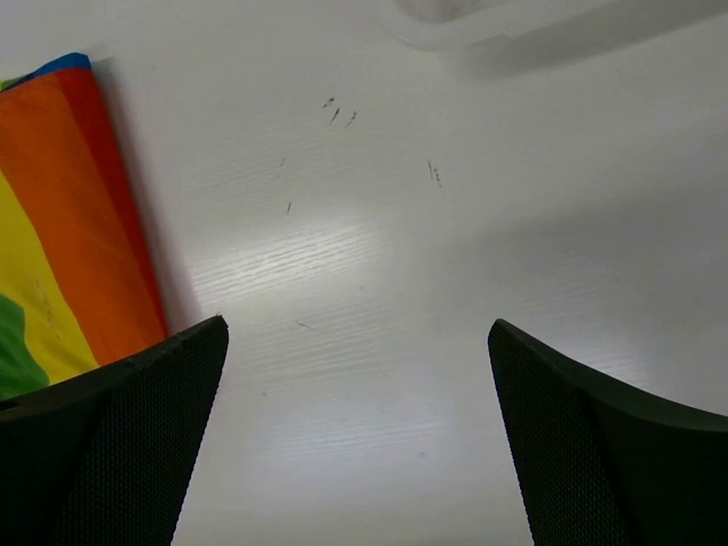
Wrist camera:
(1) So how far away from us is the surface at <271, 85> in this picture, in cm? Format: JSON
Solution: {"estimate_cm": 35.1}
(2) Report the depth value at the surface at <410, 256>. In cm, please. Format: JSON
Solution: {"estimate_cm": 34.7}
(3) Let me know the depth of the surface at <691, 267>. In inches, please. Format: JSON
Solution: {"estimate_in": 12.2}
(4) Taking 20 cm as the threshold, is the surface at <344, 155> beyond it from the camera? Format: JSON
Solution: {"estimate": true}
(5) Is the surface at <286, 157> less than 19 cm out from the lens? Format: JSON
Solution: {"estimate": false}
